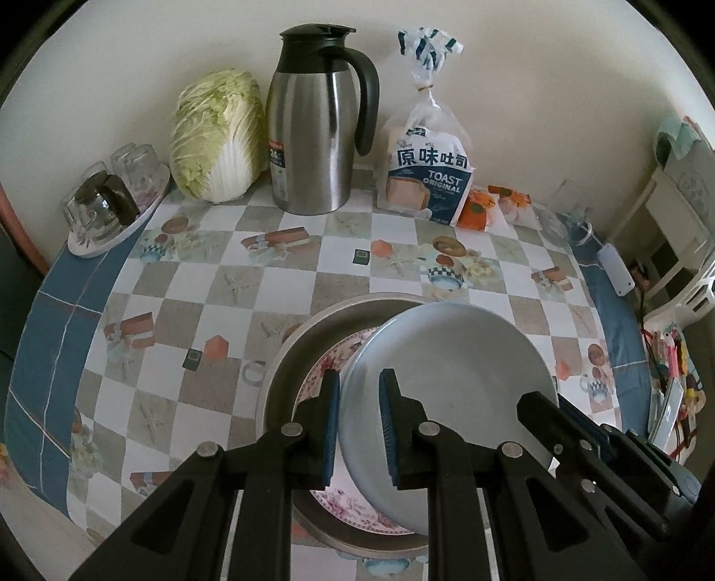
> In this picture, how far from the camera is the spot at 446,414? A rough figure will do.
14 centimeters
> quick check: the spot at 279,537 or the spot at 524,143 closer to cam?
The spot at 279,537
> Give me the range from the camera to the spot at 527,402. A rough figure will do.
12 centimeters
> What's the distance to the spot at 283,176 from the camera position? A rough figure will do.
34 centimeters
> Estimate depth: the spot at 485,222. A rough figure will do.
39 centimeters
> Work out how far the spot at 522,153 is from the camera's viewpoint. A rough figure will do.
40 centimeters
